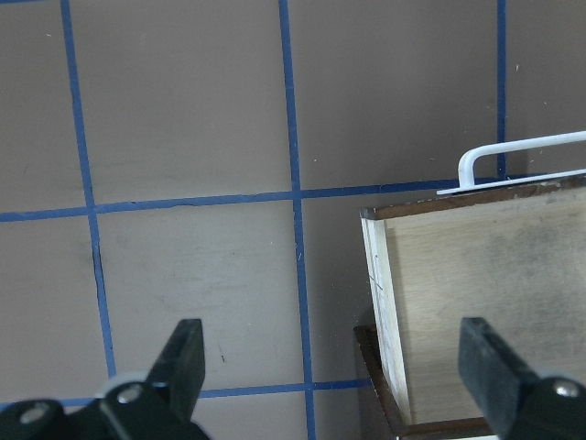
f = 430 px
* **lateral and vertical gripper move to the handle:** 185 mm to the right, 61 mm up
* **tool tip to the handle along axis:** 208 mm
